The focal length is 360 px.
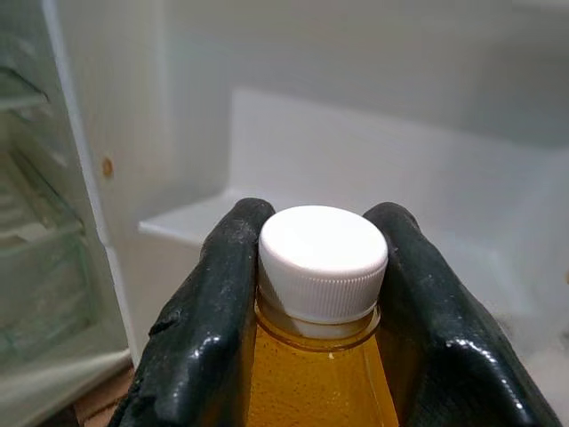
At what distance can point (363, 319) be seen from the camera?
7.4 centimetres

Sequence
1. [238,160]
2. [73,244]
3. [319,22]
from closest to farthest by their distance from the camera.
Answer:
[319,22]
[238,160]
[73,244]

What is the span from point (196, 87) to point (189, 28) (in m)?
0.044

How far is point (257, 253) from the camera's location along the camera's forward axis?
3.02 inches

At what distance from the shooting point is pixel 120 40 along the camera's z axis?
240mm

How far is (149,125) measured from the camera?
292mm

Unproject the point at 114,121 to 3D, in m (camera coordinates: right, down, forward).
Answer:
(-0.124, -0.063, 0.259)

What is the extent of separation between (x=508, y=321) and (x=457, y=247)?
67 mm

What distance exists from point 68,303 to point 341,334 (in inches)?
24.89

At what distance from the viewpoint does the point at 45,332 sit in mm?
572

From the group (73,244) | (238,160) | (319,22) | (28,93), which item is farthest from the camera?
(73,244)

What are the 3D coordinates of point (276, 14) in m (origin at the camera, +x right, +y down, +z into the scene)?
(-0.005, -0.132, 0.241)

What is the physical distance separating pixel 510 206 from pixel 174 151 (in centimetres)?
28.2

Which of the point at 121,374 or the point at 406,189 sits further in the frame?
the point at 121,374

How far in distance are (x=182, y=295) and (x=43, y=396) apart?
0.652m

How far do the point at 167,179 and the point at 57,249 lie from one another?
0.979 feet

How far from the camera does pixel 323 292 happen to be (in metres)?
0.068

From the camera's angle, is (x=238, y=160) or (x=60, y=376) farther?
(x=60, y=376)

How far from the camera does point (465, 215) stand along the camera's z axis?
0.959 feet

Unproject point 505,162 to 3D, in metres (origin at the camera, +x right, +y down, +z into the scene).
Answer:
(0.164, -0.034, 0.260)

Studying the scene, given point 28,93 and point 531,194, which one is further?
point 28,93

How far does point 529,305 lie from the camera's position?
0.260 m

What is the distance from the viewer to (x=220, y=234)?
77 millimetres
